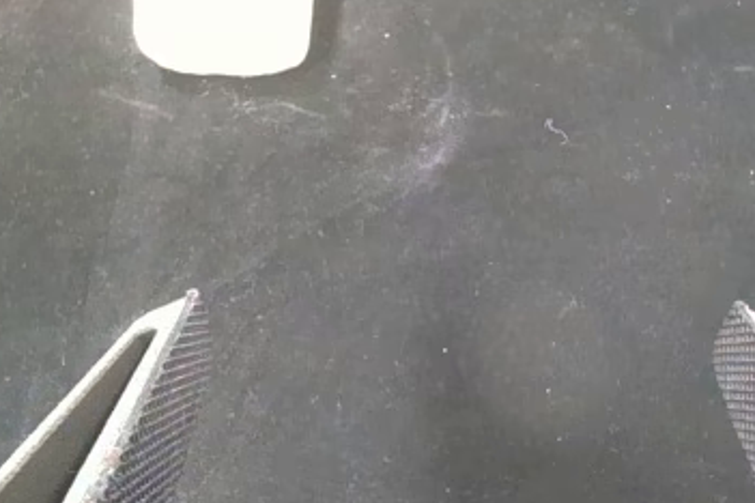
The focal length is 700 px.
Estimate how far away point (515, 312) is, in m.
0.206
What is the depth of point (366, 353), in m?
0.202
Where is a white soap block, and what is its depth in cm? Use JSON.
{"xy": [222, 13], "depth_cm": 25.4}
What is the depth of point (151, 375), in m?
0.106
